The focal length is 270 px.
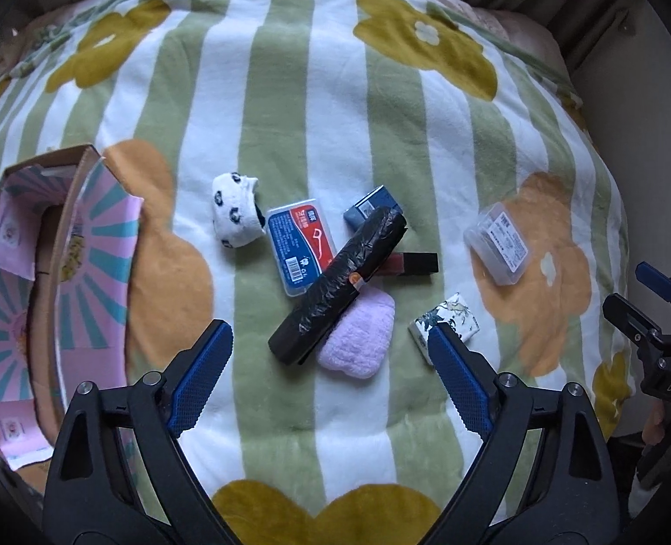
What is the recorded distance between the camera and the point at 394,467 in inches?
7.92

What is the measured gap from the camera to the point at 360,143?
10.09 inches

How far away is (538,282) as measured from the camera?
275 millimetres

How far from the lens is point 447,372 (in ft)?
0.309

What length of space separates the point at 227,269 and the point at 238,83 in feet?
0.685

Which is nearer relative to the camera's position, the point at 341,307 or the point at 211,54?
the point at 341,307

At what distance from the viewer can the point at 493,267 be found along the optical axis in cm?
26.9

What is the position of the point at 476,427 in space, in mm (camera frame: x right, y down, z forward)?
(45, 50, 67)

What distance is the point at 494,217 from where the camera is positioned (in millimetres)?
256

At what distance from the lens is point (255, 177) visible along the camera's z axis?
24.0 centimetres

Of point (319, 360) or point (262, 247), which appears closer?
point (319, 360)

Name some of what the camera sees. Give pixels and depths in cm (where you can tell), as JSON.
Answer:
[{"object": "flowered blanket", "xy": [331, 94], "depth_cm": 24.5}, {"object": "open cardboard box", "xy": [39, 290]}, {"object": "panda sock", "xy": [238, 215], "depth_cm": 20.2}, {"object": "clear case", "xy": [498, 244]}, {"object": "floral packet", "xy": [451, 316]}, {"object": "blue-red floss box", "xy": [300, 246], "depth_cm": 21.8}]

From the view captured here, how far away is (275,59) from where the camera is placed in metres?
0.228

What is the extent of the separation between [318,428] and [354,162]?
26.3 centimetres

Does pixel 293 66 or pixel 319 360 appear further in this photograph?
pixel 293 66

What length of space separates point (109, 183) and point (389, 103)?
0.293 m

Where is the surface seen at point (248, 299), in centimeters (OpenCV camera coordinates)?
(-7.5, 2.4, 22.3)

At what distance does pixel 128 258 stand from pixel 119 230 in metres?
0.027
